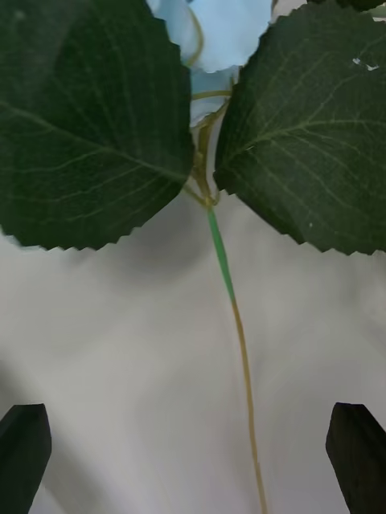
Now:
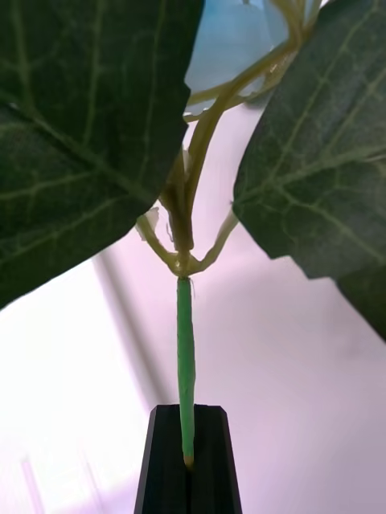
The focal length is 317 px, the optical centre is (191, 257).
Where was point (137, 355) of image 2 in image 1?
out of view
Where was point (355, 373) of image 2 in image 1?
[291, 283]
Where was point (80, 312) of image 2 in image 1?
out of view
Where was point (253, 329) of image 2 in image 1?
[134, 257]
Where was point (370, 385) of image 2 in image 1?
[313, 295]
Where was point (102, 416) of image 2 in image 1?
out of view
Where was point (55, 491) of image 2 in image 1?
out of view
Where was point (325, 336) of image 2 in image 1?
[241, 243]
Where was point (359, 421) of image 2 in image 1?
[305, 347]
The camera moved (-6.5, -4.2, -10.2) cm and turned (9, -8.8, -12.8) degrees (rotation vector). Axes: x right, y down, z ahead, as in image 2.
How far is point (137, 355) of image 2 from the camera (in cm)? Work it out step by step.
Match in image 1: out of view, so can't triangulate
Estimated depth ≈ 29.1 cm
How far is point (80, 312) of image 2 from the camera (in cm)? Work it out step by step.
Match in image 1: out of view, so can't triangulate
Estimated depth ≈ 29.5 cm
